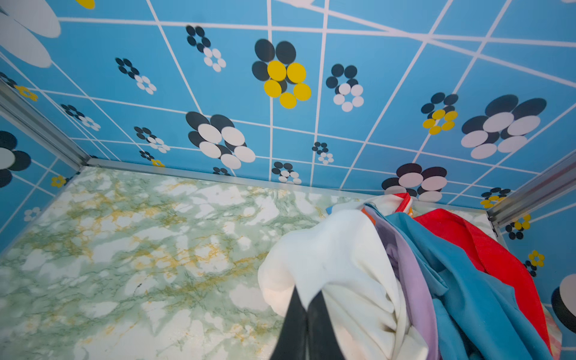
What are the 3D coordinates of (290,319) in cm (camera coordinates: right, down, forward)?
(-0.5, 4.5, 6.7)

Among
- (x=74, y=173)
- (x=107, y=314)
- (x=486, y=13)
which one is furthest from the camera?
(x=74, y=173)

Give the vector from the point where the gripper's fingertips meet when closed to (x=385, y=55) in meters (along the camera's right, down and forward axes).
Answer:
(0.123, -0.218, 0.206)

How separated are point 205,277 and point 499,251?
1.948ft

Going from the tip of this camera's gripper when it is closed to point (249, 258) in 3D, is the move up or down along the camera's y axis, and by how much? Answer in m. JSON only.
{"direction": "down", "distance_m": 0.122}

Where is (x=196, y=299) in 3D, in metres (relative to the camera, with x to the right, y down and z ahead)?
(-0.213, 0.232, 0.396)

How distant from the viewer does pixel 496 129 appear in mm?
363

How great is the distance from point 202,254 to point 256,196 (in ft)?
0.57

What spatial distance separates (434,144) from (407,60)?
185 millimetres

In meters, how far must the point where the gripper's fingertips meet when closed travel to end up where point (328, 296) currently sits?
0.01

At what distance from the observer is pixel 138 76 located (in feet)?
1.27

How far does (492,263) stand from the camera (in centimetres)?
38.3

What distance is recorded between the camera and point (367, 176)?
20.23 inches

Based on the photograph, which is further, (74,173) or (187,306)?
(74,173)

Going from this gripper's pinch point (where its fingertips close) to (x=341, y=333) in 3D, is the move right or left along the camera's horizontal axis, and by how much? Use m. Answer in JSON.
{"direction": "right", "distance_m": 0.019}

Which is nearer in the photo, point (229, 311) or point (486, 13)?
point (486, 13)

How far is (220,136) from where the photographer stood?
19.00 inches

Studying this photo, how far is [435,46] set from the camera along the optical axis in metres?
0.28

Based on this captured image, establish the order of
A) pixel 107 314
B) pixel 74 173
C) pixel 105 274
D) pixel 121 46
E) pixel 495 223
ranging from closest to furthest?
1. pixel 121 46
2. pixel 107 314
3. pixel 105 274
4. pixel 495 223
5. pixel 74 173

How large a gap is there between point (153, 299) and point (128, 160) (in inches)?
16.33

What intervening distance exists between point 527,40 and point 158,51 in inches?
21.62

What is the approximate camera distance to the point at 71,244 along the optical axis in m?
0.45

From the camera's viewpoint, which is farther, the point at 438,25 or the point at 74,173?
the point at 74,173

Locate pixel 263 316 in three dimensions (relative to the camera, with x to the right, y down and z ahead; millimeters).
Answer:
(-77, 254, 382)

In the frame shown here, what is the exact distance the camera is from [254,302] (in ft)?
1.29

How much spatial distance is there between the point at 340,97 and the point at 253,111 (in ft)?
0.58

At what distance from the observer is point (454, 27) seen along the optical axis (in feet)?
0.86
